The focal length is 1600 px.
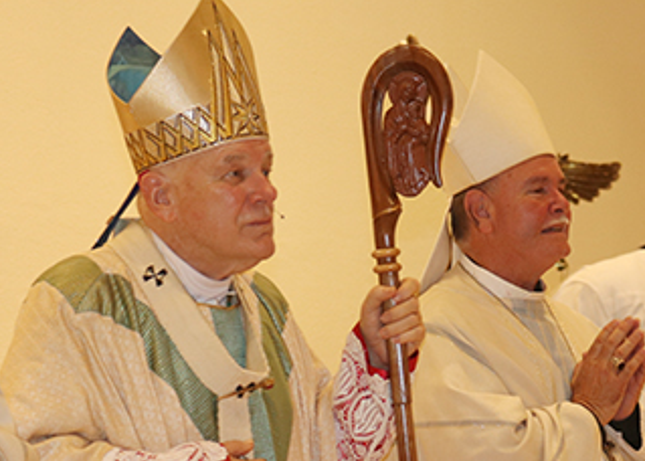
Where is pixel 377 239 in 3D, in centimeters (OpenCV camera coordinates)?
(11, 2, 318)

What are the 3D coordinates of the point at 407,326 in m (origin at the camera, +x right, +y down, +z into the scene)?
(0.16, 0.19, 3.10)

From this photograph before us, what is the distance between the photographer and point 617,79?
426 inches

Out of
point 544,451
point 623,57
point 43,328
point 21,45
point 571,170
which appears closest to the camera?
point 43,328

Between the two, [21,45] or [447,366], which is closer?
[447,366]

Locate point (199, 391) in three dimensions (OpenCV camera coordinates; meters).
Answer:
(-0.23, 0.31, 3.04)

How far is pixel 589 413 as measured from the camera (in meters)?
3.71

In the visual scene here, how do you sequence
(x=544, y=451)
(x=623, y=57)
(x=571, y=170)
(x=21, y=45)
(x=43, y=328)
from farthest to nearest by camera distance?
(x=623, y=57) → (x=21, y=45) → (x=571, y=170) → (x=544, y=451) → (x=43, y=328)

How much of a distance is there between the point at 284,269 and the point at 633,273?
4.25m

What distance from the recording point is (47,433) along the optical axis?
284cm

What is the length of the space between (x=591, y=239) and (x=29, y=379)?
7.88 metres

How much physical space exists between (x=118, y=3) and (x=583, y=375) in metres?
5.20

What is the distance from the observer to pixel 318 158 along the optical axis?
9.19 meters

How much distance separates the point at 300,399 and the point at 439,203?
655 centimetres

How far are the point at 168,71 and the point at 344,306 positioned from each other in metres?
6.13

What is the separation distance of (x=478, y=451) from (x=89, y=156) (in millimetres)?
4960

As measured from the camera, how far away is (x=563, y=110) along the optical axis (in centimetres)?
1051

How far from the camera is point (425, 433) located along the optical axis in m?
3.70

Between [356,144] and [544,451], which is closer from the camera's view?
[544,451]

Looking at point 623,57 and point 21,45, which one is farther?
point 623,57

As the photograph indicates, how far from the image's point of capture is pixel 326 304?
9.10 m

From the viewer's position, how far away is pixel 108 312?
3022 millimetres

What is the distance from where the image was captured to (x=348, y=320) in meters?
9.21
